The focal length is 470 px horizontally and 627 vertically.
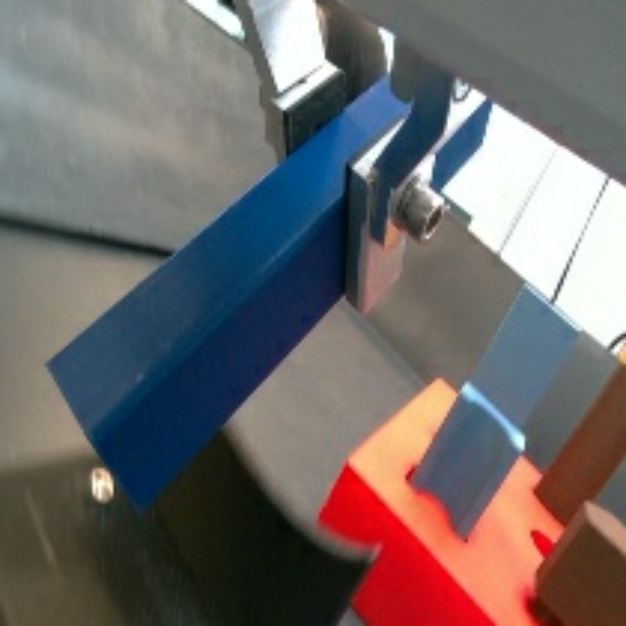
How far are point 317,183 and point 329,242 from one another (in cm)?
1.2

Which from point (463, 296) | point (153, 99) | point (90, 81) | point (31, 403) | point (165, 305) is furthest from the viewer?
point (463, 296)

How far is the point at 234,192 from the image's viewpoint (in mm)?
495

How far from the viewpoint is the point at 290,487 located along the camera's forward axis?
28.7 centimetres

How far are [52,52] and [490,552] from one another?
396mm

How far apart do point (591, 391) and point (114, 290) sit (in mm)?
478

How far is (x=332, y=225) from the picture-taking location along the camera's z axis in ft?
0.411

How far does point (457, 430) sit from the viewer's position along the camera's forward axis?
0.824ft

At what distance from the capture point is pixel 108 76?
0.389m

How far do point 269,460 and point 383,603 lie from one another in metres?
0.097

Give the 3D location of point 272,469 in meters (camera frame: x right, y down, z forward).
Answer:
(-0.025, 0.074, 0.290)

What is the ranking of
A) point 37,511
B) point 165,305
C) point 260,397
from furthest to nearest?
point 260,397 → point 37,511 → point 165,305

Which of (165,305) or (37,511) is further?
(37,511)

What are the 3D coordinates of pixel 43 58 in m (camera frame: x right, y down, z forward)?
(-0.198, -0.140, 0.346)

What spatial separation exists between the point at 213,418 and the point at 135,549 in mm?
99

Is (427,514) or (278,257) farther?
(427,514)

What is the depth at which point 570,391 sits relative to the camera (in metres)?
0.504

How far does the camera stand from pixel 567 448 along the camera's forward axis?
0.350 m

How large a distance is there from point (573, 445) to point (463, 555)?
0.162 meters

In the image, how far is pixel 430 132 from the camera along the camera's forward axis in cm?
11.1

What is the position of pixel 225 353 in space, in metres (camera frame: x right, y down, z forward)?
(-0.021, 0.007, 0.112)

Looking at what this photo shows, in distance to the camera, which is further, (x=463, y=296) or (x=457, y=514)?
(x=463, y=296)

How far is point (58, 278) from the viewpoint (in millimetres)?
303
